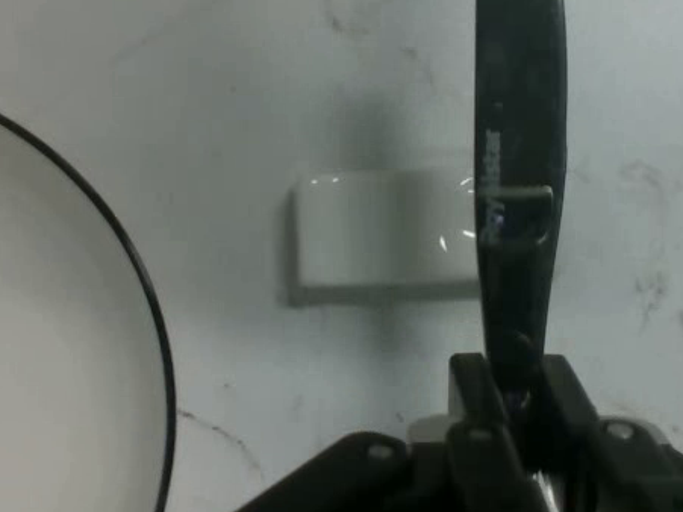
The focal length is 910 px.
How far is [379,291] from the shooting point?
26.9cm

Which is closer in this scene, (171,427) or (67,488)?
(171,427)

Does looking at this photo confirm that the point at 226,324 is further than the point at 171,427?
Yes

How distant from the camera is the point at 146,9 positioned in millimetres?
277

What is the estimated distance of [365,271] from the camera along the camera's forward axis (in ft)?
0.831

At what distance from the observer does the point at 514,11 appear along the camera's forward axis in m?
0.165

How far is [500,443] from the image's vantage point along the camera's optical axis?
0.133 m

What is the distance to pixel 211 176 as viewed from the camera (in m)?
0.273

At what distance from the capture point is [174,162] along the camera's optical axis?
0.274 meters

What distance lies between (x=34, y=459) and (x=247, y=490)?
61mm

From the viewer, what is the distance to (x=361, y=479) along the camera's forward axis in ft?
0.413

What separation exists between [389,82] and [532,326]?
120 mm

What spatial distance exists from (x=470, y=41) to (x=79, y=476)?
171 mm

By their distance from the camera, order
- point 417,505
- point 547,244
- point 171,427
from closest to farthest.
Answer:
point 417,505 → point 547,244 → point 171,427

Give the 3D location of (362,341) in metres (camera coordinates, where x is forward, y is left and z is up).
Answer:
(0.269, -0.006, -0.025)

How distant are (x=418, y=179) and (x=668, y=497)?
15.1 centimetres

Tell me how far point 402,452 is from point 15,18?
0.671ft

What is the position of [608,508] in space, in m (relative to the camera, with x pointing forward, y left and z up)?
(0.126, -0.036, -0.034)

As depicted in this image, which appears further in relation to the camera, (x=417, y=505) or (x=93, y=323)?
(x=93, y=323)

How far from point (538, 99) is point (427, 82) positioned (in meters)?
0.108

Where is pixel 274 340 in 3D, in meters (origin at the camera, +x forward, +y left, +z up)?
(0.270, 0.020, -0.025)

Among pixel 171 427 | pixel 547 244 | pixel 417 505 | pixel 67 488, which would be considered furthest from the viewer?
pixel 67 488

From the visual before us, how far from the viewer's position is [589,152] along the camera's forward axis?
0.885 ft
